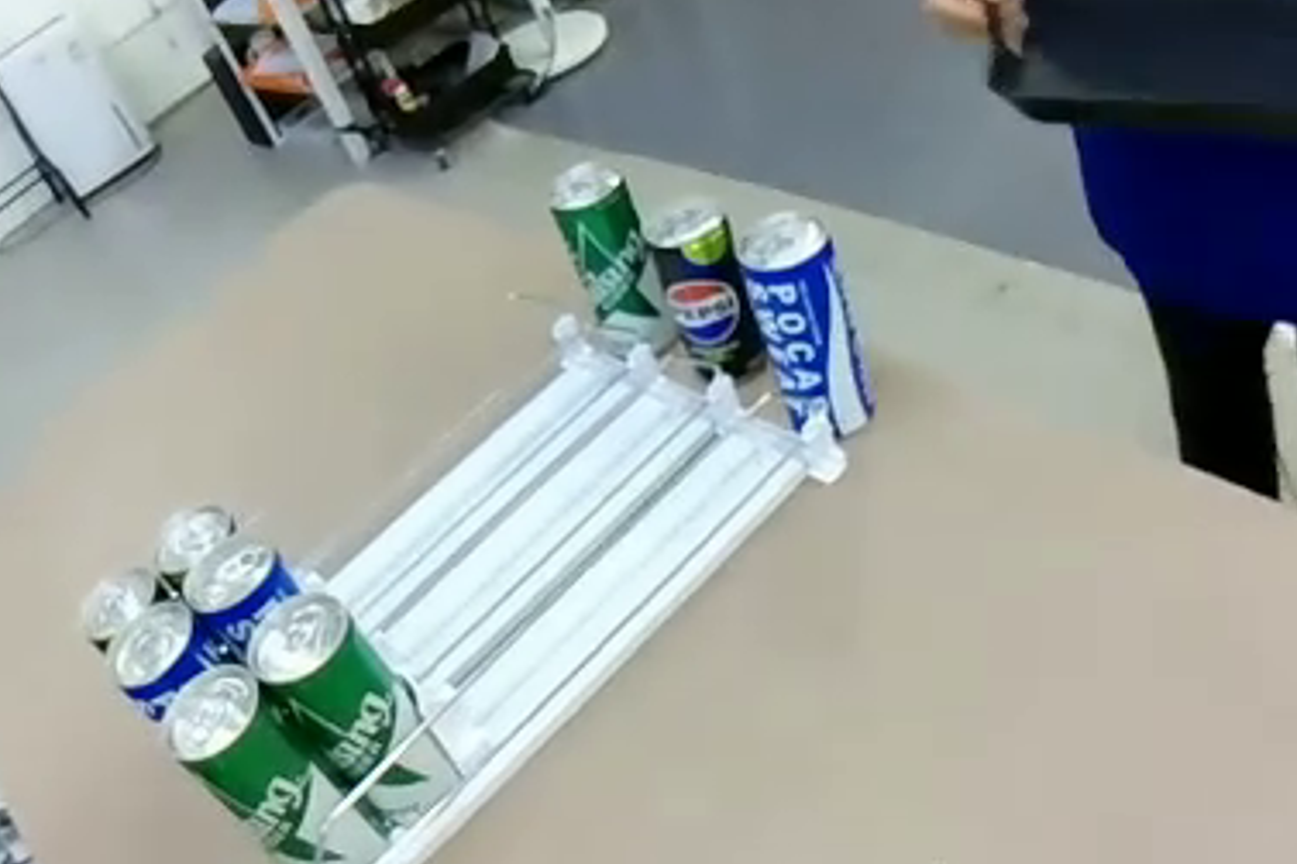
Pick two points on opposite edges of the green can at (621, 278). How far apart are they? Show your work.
Actual size ≈ 12.8 cm
Opposite edges: (576, 165), (646, 341)
Size in pixels = √((646 − 576)² + (341 − 165)²) = 189 px
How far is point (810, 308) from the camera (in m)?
0.668
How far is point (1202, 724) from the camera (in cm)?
52.4
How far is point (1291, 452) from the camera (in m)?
1.671
